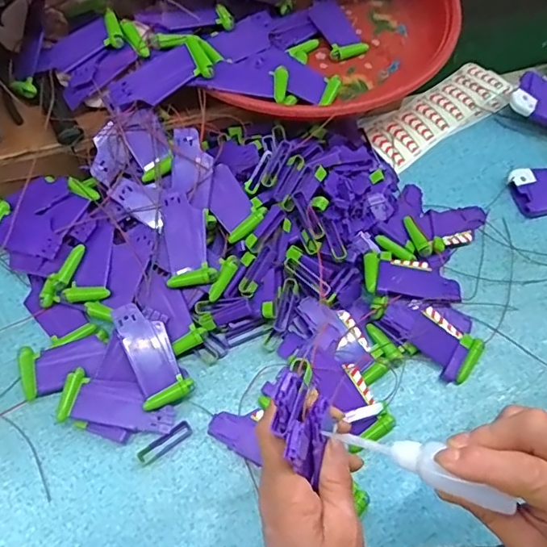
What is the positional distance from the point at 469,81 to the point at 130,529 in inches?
22.65

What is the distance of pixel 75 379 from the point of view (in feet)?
1.354

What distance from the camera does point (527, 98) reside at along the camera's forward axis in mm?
547

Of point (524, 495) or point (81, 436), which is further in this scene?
point (81, 436)

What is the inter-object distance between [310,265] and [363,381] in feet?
0.363

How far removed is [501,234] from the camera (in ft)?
1.669

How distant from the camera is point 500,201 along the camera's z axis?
1.735ft

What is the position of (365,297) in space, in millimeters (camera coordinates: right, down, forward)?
(84, 22, 473)

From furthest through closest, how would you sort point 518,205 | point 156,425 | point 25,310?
1. point 518,205
2. point 25,310
3. point 156,425

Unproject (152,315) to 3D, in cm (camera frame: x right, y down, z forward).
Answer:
(-10.3, 3.6, 43.6)

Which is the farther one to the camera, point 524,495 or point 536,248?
point 536,248

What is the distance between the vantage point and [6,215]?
0.480 meters

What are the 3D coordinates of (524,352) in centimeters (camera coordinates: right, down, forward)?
(22.5, 7.1, 46.0)

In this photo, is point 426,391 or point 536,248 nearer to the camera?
point 426,391

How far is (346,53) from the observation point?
51.7cm

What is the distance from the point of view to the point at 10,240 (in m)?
0.467

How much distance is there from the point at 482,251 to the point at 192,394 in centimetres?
30.6

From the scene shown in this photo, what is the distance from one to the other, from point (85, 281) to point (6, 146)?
147 millimetres

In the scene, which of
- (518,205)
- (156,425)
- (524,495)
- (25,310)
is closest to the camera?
(524,495)

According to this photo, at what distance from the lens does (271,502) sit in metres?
0.294

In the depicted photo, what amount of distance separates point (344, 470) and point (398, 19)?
48.0cm

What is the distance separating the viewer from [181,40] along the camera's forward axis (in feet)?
1.517

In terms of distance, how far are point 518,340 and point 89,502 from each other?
0.388 m
